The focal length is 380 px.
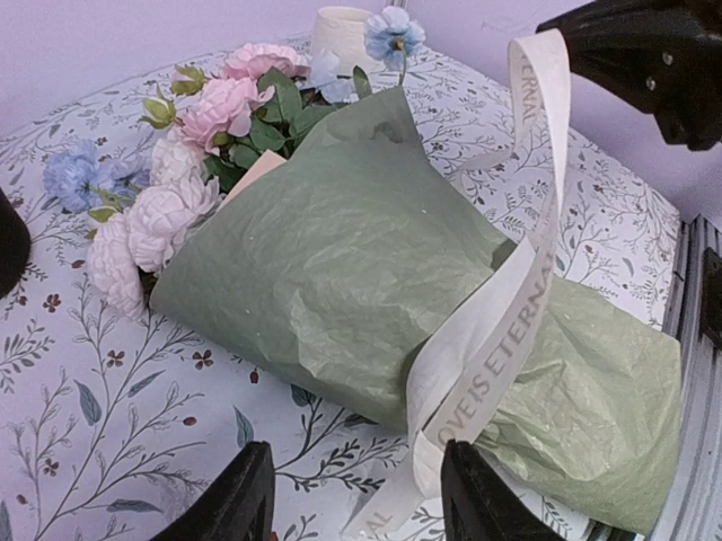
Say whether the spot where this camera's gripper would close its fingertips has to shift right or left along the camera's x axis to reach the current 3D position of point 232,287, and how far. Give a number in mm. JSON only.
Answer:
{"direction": "left", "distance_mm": 61}

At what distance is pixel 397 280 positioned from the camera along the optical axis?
0.185 m

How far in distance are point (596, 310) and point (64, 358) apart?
362 millimetres

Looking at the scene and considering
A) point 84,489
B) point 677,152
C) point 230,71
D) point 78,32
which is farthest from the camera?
point 677,152

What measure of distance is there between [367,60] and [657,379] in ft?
1.661

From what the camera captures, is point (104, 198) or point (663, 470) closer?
point (663, 470)

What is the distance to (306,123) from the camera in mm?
270

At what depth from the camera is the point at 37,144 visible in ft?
1.090

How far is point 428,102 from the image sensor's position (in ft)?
1.617

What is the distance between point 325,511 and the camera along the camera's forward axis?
0.603 ft

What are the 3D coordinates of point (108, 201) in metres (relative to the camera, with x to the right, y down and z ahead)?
(-0.201, -0.052, 0.263)

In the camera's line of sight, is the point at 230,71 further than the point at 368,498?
Yes

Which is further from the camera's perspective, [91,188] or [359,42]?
[359,42]

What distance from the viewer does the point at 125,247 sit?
0.665 ft

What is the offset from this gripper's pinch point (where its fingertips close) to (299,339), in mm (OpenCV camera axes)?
(-28, -17, 84)

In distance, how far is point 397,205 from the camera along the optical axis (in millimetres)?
204

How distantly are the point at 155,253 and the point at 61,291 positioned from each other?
120mm

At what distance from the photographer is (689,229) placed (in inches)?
18.96

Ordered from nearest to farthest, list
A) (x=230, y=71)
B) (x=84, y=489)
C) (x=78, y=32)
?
(x=84, y=489) → (x=230, y=71) → (x=78, y=32)

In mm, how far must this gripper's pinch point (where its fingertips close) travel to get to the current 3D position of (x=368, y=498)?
127

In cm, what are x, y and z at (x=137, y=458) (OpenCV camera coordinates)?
(-12.9, 11.3, 18.1)

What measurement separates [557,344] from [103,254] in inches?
10.52

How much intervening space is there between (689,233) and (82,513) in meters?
0.803

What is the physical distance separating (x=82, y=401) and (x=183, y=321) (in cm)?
9.4

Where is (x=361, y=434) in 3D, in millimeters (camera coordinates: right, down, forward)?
(2, 101, 216)

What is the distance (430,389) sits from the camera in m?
0.164

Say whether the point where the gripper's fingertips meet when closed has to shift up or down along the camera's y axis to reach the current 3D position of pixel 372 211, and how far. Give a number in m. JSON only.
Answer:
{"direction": "up", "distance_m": 0.080}
